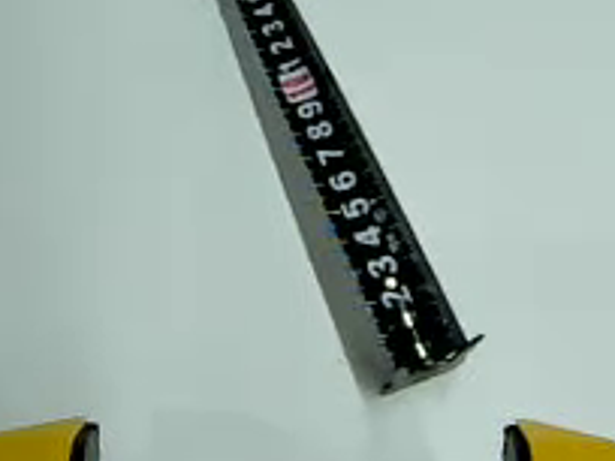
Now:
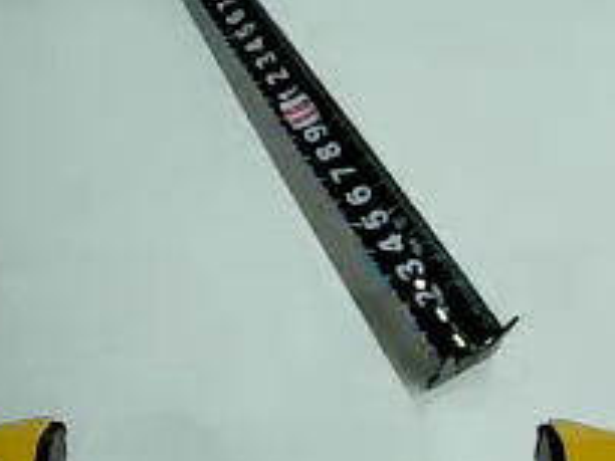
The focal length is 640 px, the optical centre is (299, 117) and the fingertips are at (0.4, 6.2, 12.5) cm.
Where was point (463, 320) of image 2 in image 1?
[429, 328]
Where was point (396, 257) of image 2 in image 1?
[370, 252]
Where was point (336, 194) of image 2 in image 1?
[319, 177]
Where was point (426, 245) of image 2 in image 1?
[403, 243]
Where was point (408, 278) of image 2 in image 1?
[379, 276]
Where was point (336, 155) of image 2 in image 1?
[326, 135]
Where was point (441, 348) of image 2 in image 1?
[399, 355]
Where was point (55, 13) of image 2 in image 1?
out of view
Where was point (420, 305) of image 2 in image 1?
[386, 307]
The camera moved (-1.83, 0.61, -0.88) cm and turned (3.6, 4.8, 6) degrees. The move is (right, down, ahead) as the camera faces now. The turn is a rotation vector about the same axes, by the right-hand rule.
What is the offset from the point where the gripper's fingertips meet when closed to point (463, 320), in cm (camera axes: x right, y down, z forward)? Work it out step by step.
Same point in image 1: (429, 328)
Lens distortion: noticeable, but triangulation still works here
With the camera's turn undone = (429, 328) rotated by (-3.6, -4.8, -6) degrees = (400, 358)
Disparity in x = 400 - 463 = -63 px
Pixels from centre = 400 - 299 = 101 px
Depth = (focal length * move right - pixels from centre * move ahead) / disparity = (640 * (-1.83) - 101 * (-0.88)) / (-63) = (-1171.2 - (-88.88)) / (-63) = -1082.32 / (-63) = 17.2 cm
Right of the camera: about 4.7 cm
Down from the camera: about 5.7 cm
Offset = (right, down, depth) - fingertips = (4.7, 5.7, 17.2) - (0.4, 6.2, 12.5) = (4.3, -0.5, 4.7) cm
Would the fingertips close on that exact spot? no
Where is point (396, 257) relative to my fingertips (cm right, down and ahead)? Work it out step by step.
Same point in image 1: (370, 252)
Lens distortion: small
With the camera's turn undone = (370, 252) rotated by (-3.6, -4.8, -6) degrees = (333, 288)
Disparity in x = 333 - 396 = -63 px
Pixels from centre = 333 - 299 = 34 px
Depth = (focal length * move right - pixels from centre * move ahead) / disparity = (640 * (-1.83) - 34 * (-0.88)) / (-63) = (-1171.2 - (-29.92)) / (-63) = -1141.28 / (-63) = 18.1 cm
Right of the camera: about 2.8 cm
Down from the camera: about 4.1 cm
Offset = (right, down, depth) - fingertips = (2.8, 4.1, 18.1) - (0.4, 6.2, 12.5) = (2.4, -2.1, 5.6) cm
Would the fingertips close on that exact spot? no
